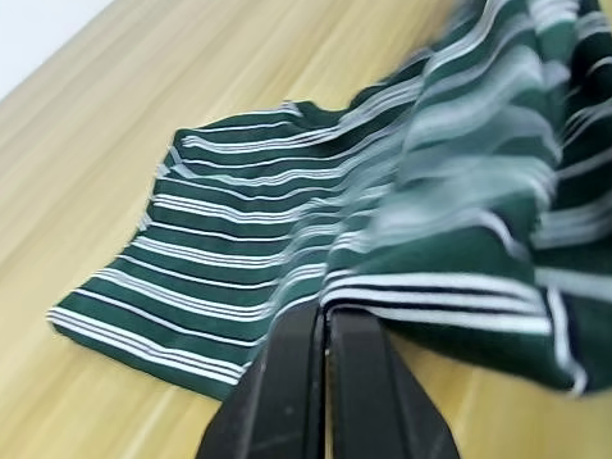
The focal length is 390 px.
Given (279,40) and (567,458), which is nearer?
(567,458)

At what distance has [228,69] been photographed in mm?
450

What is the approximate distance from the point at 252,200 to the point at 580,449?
0.694 ft

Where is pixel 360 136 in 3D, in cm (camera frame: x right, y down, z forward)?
(3.6, -6.0, 26.1)

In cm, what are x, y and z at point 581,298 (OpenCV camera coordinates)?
(10.0, 2.5, 13.6)

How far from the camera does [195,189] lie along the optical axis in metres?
0.283

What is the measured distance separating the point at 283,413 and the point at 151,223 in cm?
24.3

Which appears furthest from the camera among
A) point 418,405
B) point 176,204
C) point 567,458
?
point 176,204

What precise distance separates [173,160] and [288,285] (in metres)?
0.172

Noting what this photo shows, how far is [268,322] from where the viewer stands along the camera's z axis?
189 millimetres

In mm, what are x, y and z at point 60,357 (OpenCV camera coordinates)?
(-162, 85, 253)

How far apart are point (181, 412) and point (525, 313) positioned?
175mm

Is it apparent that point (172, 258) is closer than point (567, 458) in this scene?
No

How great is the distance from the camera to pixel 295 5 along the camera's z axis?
1.631 ft

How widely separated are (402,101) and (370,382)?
0.749 feet

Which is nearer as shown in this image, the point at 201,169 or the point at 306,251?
the point at 306,251

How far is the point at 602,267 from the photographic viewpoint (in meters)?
0.143

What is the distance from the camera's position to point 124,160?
1.306 ft

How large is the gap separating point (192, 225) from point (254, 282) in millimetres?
74

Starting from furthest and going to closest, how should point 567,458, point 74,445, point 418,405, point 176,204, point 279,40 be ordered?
point 279,40
point 176,204
point 74,445
point 567,458
point 418,405

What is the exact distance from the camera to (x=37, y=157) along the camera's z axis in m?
0.483

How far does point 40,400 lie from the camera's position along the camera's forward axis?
235 millimetres

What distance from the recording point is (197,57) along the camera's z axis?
1.647 feet
